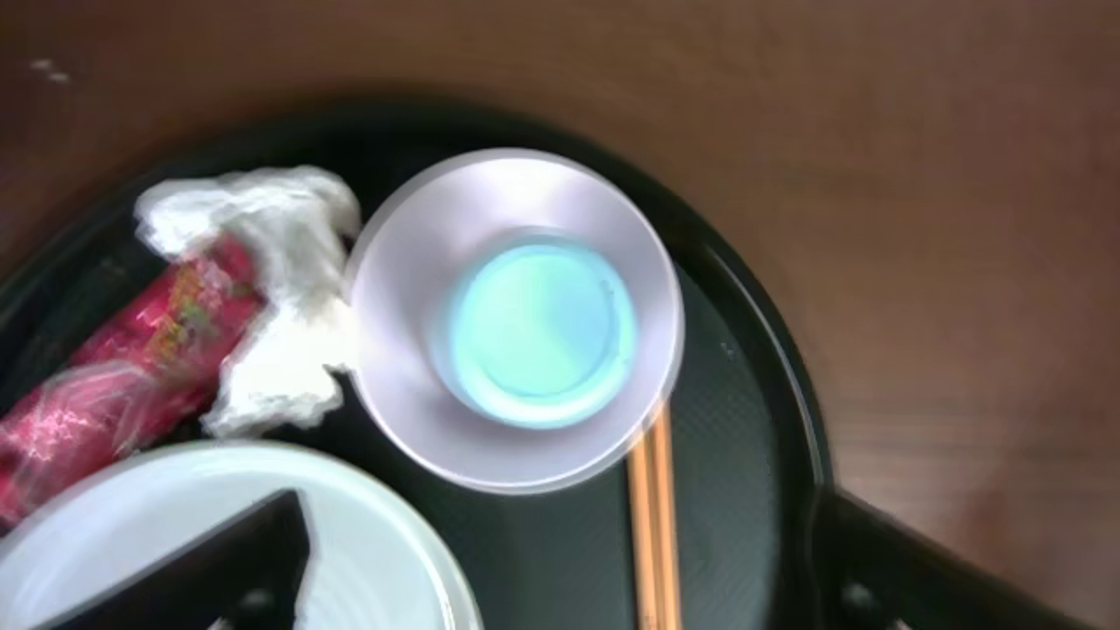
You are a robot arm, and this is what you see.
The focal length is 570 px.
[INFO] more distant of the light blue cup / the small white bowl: the small white bowl
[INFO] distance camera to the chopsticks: 25.1 cm
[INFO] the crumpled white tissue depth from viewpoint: 21.4 cm
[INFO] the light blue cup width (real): 5.6 cm
